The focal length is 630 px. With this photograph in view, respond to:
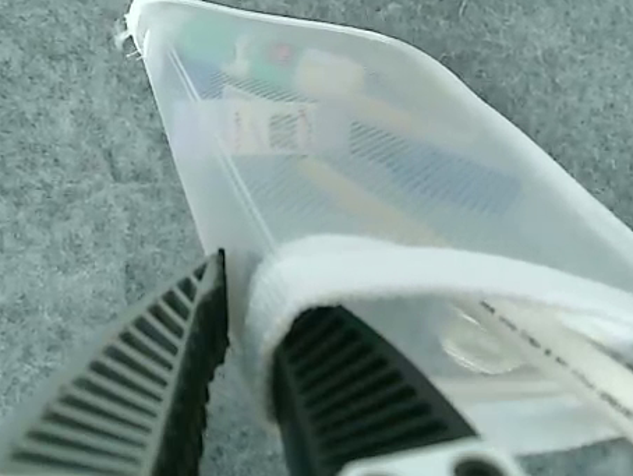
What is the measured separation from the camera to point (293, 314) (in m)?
0.11

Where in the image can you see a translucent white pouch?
(409,186)

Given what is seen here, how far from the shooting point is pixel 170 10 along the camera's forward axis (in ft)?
0.93

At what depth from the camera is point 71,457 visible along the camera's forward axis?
3.27 inches

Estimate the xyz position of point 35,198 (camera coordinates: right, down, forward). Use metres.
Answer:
(-0.125, -0.017, 0.276)

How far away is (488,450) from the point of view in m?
0.08

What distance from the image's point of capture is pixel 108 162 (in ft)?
0.94

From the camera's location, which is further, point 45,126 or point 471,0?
point 471,0

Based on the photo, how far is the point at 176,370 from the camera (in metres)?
0.10

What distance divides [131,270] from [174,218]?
3.1 cm

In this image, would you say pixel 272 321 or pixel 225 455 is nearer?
pixel 272 321

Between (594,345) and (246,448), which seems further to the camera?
(246,448)

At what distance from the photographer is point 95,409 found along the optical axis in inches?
3.60

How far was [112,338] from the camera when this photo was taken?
0.11 metres

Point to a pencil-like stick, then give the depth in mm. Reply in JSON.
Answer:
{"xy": [632, 402], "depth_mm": 139}

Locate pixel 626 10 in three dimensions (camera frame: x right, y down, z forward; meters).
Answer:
(0.184, -0.135, 0.374)

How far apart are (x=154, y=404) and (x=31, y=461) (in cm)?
1.8

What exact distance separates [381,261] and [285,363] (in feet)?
0.09

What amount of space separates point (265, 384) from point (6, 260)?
199 mm
